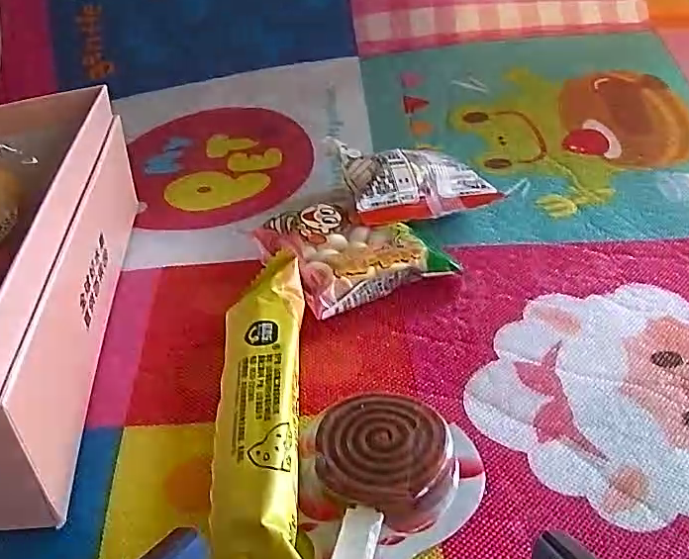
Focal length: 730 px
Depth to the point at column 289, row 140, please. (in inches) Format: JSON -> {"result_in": 16.3}
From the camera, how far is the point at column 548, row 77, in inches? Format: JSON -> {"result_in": 16.7}
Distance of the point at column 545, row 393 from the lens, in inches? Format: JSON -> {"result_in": 9.5}
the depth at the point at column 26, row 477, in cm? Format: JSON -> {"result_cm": 19.3}
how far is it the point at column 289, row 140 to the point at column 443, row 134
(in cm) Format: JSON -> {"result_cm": 8.6}
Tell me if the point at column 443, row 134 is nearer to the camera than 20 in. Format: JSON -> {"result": true}
